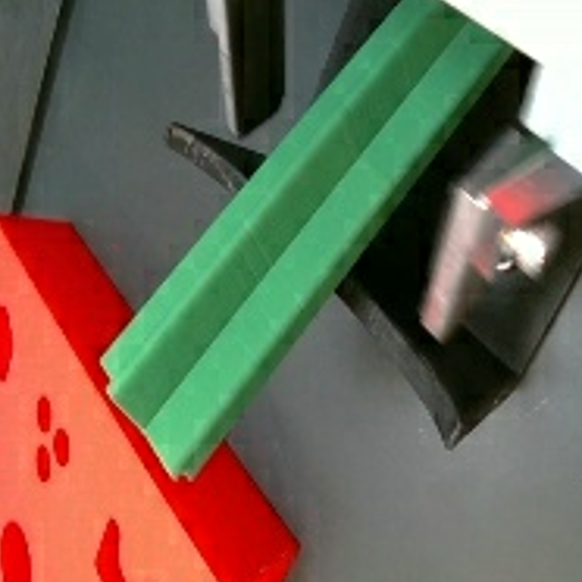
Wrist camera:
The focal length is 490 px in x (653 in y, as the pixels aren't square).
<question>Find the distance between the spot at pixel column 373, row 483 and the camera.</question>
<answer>0.21 meters.</answer>
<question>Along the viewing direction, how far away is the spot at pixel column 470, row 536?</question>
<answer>0.18 meters.</answer>
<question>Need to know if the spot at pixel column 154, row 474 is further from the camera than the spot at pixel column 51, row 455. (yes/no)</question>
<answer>No.</answer>
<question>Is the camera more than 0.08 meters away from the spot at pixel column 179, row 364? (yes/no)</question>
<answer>Yes.</answer>
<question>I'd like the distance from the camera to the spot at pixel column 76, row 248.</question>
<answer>0.32 meters.</answer>
